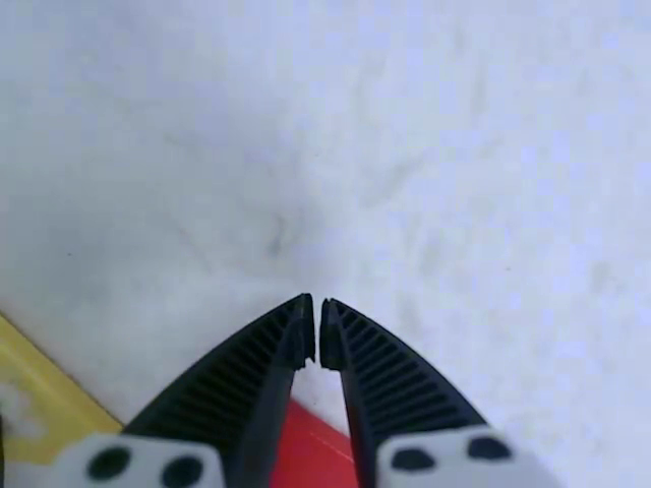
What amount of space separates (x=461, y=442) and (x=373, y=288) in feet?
0.206

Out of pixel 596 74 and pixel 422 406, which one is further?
pixel 596 74

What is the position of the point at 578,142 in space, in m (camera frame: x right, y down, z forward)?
(0.062, -0.026, 0.118)

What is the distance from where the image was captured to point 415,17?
11.1cm

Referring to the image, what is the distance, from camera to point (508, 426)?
0.469ft

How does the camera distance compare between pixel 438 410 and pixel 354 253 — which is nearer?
pixel 438 410

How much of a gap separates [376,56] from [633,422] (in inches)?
5.21

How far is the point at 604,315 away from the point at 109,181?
0.144 m

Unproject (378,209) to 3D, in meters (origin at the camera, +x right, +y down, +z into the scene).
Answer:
(0.012, -0.009, 0.125)

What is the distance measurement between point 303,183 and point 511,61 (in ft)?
0.197

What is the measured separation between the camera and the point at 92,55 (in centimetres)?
11.7

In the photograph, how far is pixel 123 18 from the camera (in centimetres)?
11.4

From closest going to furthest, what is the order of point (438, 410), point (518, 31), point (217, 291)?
point (438, 410) → point (518, 31) → point (217, 291)

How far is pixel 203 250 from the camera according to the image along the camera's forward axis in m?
0.131

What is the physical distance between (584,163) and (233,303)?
0.103 meters

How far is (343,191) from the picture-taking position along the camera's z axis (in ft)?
0.408

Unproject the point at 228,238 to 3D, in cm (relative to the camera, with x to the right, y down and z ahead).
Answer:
(-3.0, -0.2, 13.0)

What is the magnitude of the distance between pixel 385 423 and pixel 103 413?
0.109 metres

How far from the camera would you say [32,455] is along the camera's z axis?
0.155 meters

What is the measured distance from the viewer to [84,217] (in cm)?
13.0

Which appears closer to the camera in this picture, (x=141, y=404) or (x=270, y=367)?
(x=270, y=367)

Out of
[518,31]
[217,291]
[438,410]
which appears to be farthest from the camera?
[217,291]

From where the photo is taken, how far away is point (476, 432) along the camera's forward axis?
75mm
